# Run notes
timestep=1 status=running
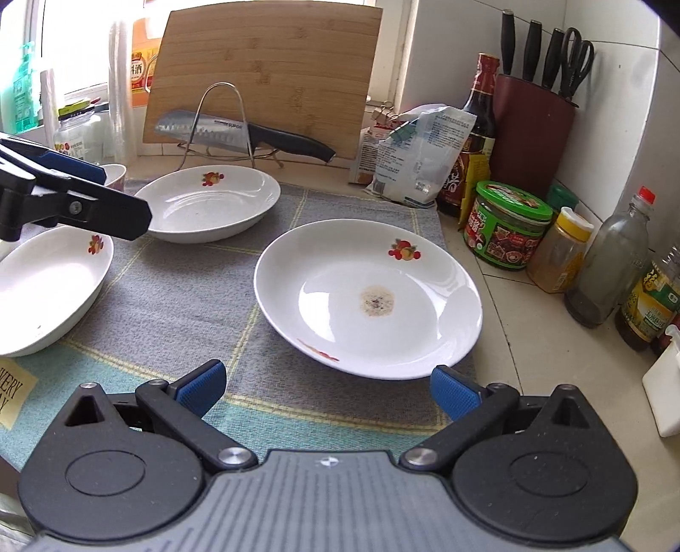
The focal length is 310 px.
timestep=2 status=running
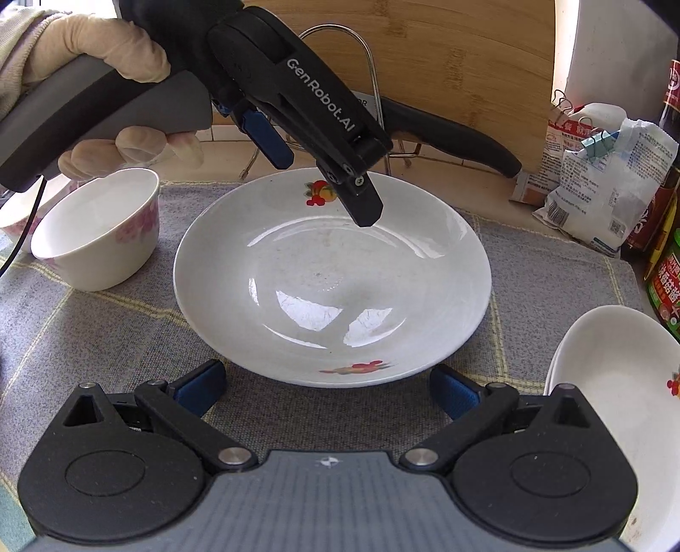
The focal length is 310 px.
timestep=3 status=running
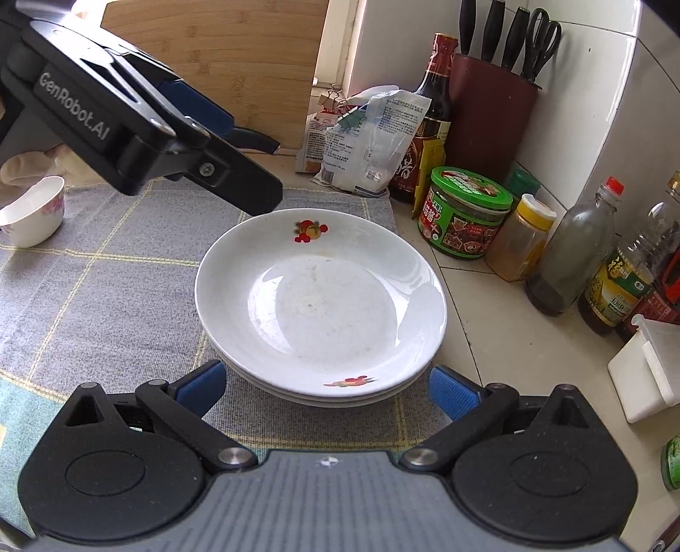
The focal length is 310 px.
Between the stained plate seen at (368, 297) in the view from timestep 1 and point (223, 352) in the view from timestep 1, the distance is 0.127 metres.
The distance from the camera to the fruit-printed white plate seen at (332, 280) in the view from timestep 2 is 0.194 metres.
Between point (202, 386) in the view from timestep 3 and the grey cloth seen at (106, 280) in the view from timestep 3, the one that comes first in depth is point (202, 386) in the view from timestep 3.
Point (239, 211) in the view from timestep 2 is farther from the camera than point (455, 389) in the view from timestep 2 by 0.105 metres.
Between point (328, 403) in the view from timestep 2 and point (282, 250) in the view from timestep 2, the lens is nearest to point (328, 403) in the view from timestep 2.
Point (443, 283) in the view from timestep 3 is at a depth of 0.315 metres.
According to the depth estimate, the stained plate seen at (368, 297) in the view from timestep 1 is 0.269 metres from the camera.
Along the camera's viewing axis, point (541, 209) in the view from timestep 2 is 0.266 metres out.
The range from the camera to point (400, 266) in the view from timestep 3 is 0.262 metres.
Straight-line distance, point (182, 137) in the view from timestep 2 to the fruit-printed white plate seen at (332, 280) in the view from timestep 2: 0.121 metres.
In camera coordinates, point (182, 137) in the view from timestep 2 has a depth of 0.137 metres.
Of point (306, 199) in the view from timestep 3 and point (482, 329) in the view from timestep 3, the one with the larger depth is point (306, 199) in the view from timestep 3.
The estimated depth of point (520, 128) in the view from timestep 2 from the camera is 0.213 metres.
